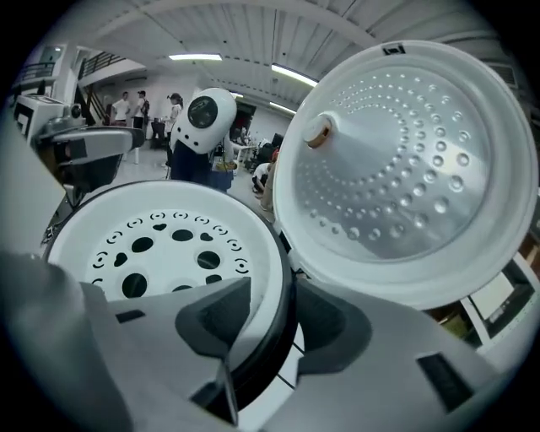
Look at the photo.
1. For this image, is point [330, 257] less than 66 mm away from the camera? True or false?
false
2. If you measured from the camera, would point [257, 169] or point [340, 277] be closer?
point [340, 277]
3. How far does the camera sit from point [326, 135]? Measure in millimeters. No need to be exact.
131
4. How far is point [311, 224] from me, looking through this camera? Measure in millimeters. No need to be exact.
136
5. Where along the depth axis is point [285, 201], counting from the camera? Measure in millimeters. No need to be exact.
176
6. How far is point [332, 227] from where the picture was taken? Measure in millimeters. No need to be exact.
111
7. how far between point [257, 169] and point [332, 227]
Measure in millimeters. No need to be exact.
2744
